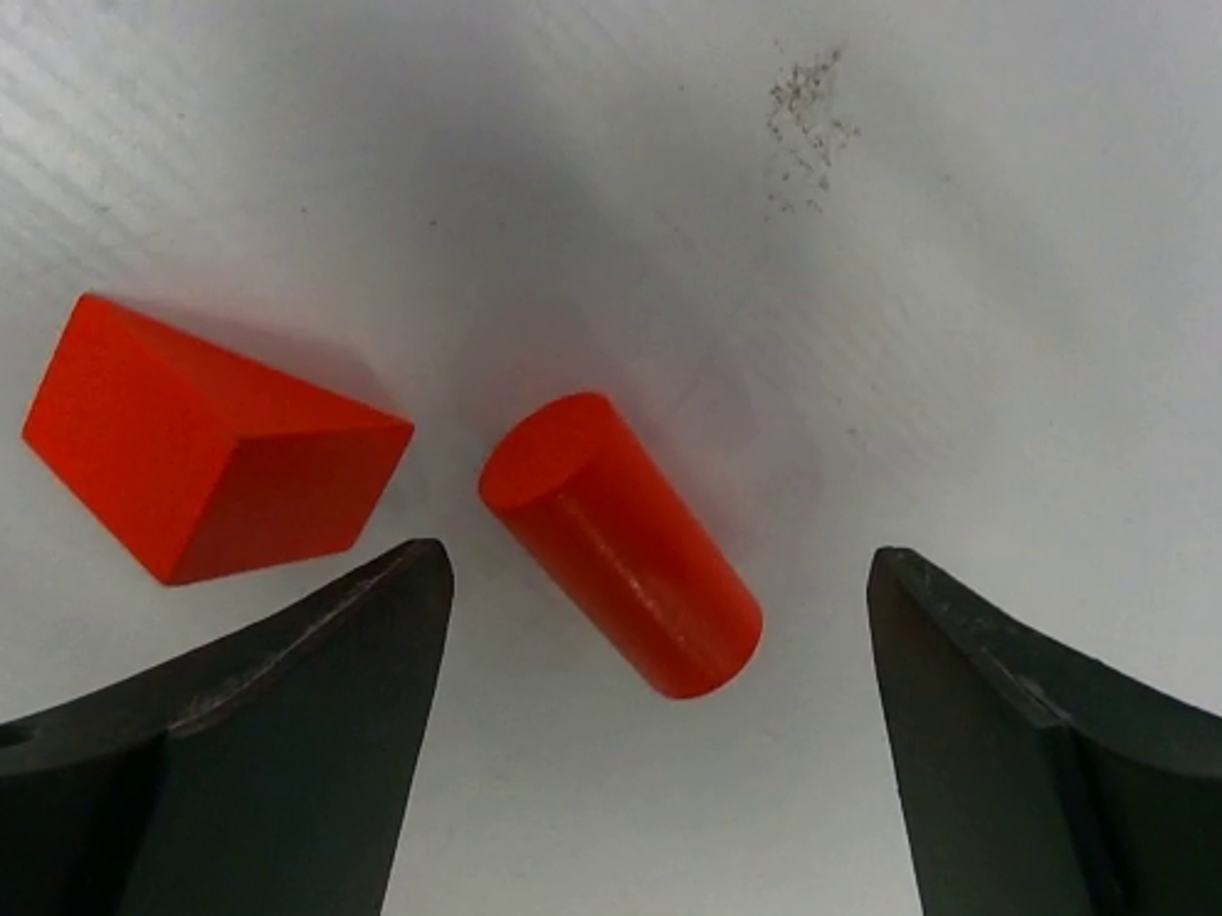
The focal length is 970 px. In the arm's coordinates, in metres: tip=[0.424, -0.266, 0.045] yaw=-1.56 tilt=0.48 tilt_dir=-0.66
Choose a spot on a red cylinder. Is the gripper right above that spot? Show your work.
Red cylinder: at (623, 546)
Going straight down, the gripper lands at: (657, 564)
Gap right in the image ≈ -0.006 m
Gap up in the image ≈ 0.007 m
Image right, in the arm's axes = (cos(yaw), sin(yaw)) = (cos(-1.56), sin(-1.56)) = (0.011, -1.000)
Image up, in the arm's axes = (-sin(yaw), cos(yaw)) = (1.000, 0.011)
Move = gap right × image right + gap up × image up = -0.006 × (0.011, -1.000) + 0.007 × (1.000, 0.011) = (0.007, 0.006) m
Goal = tip + move = (0.424, -0.266) + (0.007, 0.006) = (0.431, -0.260) m
Length of the move = √(0.007² + 0.006²) = 0.009 m
Lined up (within 0.02 m)? 0.009 < 0.02, so yes
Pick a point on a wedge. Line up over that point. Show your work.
Wedge: at (206, 440)
Going straight down, the gripper lands at: (657, 564)
Gap right in the image ≈ -0.058 m
Gap up in the image ≈ 0.031 m
Image right, in the arm's axes = (cos(yaw), sin(yaw)) = (cos(-1.56), sin(-1.56)) = (0.011, -1.000)
Image up, in the arm's axes = (-sin(yaw), cos(yaw)) = (1.000, 0.011)
Move = gap right × image right + gap up × image up = -0.058 × (0.011, -1.000) + 0.031 × (1.000, 0.011) = (0.030, 0.058) m
Goal = tip + move = (0.424, -0.266) + (0.030, 0.058) = (0.454, -0.208) m
Length of the move = √(0.030² + 0.058²) = 0.065 m
Lined up before the move (within 0.02 m)? 0.065 ≥ 0.02, so no
